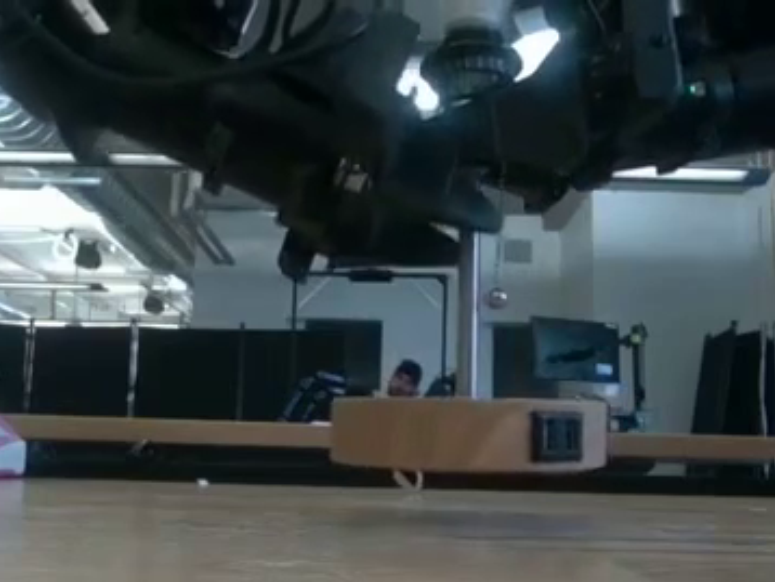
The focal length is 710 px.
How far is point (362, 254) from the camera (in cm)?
39.2
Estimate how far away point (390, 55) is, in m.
0.281
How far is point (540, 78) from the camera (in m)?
0.344
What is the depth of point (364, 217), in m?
0.398
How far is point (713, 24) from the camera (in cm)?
38.4
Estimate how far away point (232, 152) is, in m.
0.339
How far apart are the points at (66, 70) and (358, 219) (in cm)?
16.4
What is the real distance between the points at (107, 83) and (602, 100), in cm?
23.1
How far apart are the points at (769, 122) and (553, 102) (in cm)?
11.7
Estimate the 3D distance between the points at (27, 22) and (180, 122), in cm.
8.3
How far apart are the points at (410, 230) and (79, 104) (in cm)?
17.8
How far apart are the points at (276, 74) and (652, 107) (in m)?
0.177
